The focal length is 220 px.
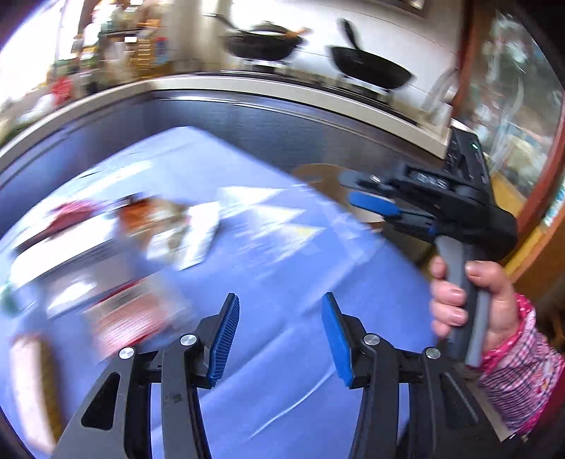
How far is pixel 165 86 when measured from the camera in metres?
0.53

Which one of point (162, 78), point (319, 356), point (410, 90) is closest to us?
point (319, 356)

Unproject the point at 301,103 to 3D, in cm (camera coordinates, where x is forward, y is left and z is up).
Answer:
(48.6, -5.7, 36.8)

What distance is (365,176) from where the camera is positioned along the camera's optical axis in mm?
186

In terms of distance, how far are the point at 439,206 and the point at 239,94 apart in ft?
1.97

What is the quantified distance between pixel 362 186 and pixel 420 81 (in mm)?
952

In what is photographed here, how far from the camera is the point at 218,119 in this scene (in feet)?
1.92

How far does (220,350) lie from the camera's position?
7.7cm

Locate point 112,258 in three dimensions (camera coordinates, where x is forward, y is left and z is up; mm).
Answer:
(174, 173, -16)

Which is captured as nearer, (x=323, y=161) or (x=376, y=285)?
(x=376, y=285)

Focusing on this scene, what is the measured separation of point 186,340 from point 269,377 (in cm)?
10.1

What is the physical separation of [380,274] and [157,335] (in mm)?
233

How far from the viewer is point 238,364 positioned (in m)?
0.15

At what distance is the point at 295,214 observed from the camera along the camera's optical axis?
0.27 m

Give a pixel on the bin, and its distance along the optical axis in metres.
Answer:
[318,172], 0.477 metres

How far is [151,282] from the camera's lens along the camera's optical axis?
0.17 metres

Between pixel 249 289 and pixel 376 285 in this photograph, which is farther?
pixel 376 285

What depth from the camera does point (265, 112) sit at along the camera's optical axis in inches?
20.90
